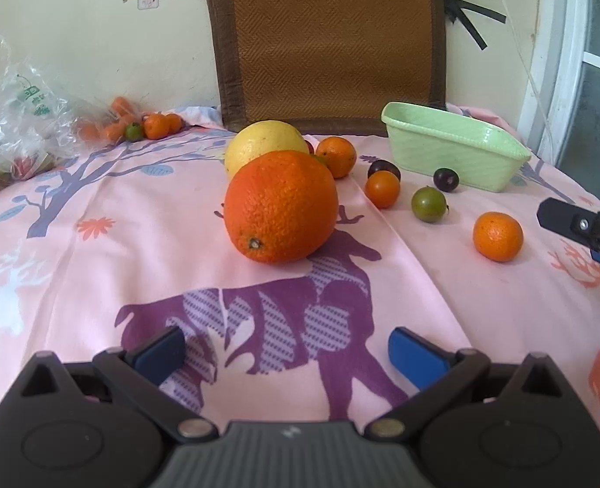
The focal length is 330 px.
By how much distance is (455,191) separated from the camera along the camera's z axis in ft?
0.987

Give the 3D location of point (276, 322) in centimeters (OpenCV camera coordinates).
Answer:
(-1.2, 4.0, 16.2)

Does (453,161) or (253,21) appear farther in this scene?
(253,21)

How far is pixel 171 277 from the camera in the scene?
180mm

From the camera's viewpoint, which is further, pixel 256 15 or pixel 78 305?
pixel 256 15

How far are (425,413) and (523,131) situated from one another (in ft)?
2.510

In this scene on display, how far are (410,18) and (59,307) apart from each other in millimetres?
589

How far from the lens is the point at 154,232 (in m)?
0.216

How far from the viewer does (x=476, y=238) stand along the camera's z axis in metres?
0.216

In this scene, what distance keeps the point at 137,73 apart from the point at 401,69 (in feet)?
1.415

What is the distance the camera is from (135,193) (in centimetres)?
26.3

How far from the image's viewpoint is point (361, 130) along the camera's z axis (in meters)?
0.449

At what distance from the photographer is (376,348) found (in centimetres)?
15.2

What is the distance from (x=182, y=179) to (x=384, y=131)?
30.6 cm

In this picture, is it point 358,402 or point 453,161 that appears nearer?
point 358,402

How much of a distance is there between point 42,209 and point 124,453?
0.296 metres

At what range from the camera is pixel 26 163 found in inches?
11.72

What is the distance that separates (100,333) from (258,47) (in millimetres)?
451

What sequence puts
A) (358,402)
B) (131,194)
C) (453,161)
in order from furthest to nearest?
(453,161)
(131,194)
(358,402)

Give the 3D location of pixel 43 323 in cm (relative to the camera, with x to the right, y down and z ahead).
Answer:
(-14.9, 4.5, 14.2)

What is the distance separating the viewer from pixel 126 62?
40.3cm

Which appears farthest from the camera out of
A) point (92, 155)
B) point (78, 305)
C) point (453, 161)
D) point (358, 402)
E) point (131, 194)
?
point (92, 155)

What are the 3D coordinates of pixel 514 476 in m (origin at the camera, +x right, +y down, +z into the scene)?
(0.039, 0.041, 0.037)
